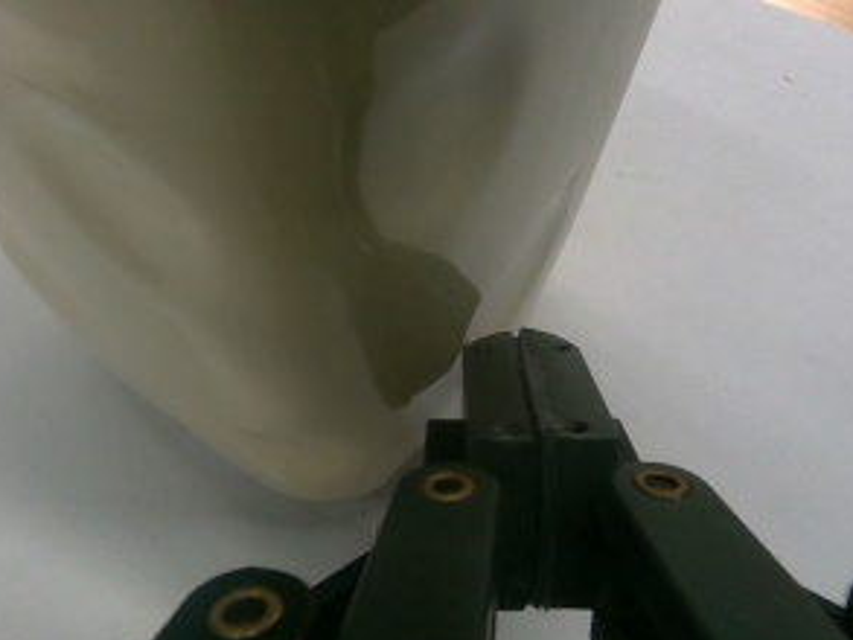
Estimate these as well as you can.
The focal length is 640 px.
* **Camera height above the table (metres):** 0.123
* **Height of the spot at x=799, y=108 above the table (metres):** 0.000
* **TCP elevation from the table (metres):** 0.023
